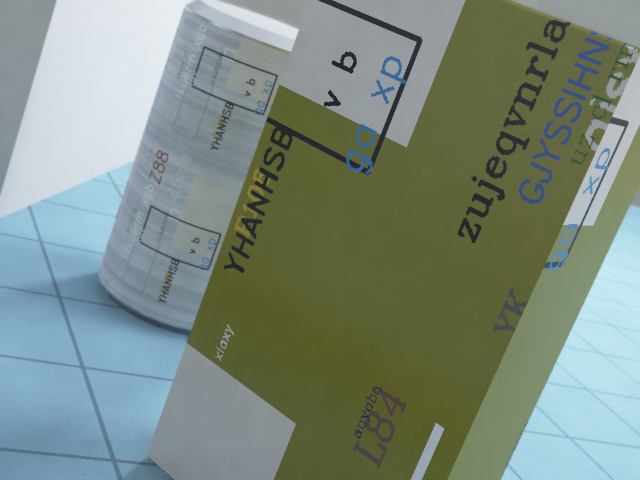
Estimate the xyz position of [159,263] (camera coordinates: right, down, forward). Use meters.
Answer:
(-0.061, 0.009, 0.379)

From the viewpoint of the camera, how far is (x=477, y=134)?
0.23 metres

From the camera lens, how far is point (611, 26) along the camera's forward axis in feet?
12.59

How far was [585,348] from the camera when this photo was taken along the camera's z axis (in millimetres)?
580

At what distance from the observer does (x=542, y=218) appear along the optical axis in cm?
22.3

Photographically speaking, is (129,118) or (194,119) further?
(129,118)

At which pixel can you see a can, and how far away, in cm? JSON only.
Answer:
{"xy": [193, 161], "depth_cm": 36.8}

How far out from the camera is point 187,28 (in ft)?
1.21

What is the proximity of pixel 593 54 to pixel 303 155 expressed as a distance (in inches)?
3.17

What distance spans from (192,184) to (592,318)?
0.37 meters

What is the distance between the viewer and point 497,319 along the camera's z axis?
229 mm

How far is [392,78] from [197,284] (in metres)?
0.16

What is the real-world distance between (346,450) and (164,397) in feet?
0.33

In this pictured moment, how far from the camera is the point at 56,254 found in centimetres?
42.2

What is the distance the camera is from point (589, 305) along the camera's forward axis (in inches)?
26.92

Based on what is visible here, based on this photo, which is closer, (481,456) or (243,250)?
(481,456)

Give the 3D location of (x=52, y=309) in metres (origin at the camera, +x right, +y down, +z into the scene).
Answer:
(-0.099, 0.026, 0.370)

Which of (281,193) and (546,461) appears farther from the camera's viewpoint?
(546,461)
